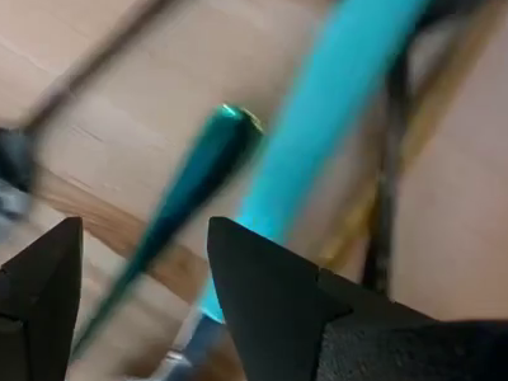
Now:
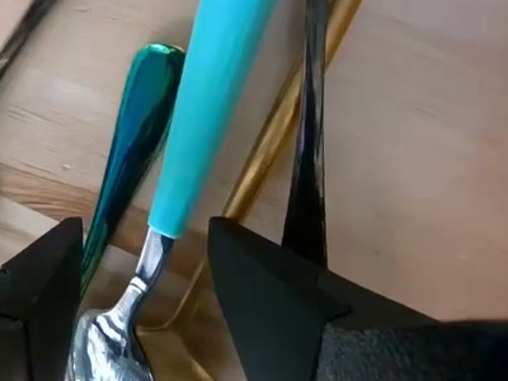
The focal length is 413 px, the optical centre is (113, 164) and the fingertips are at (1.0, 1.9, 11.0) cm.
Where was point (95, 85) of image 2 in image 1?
[156, 126]
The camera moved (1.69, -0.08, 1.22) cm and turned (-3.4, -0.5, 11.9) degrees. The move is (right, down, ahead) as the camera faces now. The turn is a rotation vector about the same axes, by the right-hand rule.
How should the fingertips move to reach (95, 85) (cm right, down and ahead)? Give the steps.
Same point in image 1: (156, 126)
Lens distortion: small
Without the rotation = (156, 126) rotated by (3.4, 0.5, -11.9) degrees = (149, 93)
Disparity in x = 149 - 95 = 54 px
Pixels from centre = 149 - 113 = 36 px
Depth = (focal length * move right - pixels from centre * move ahead) / disparity = (413 * 1.69 - 36 * 1.22) / 54 = (697.97 - 43.92) / 54 = 654.05 / 54 = 12.1 cm
Right of the camera = (x - centre x) * depth / focal length = (95 - 113) * 12.1 / 413 = -0.5 cm
Down from the camera = (y - centre y) * depth / focal length = (85 - 164) * 12.1 / 413 = -2.3 cm
Offset = (right, down, depth) - fingertips = (-0.5, -2.3, 12.1) - (1.0, 1.9, 11.0) = (-1.5, -4.2, 1.1) cm
Between the fingers? no
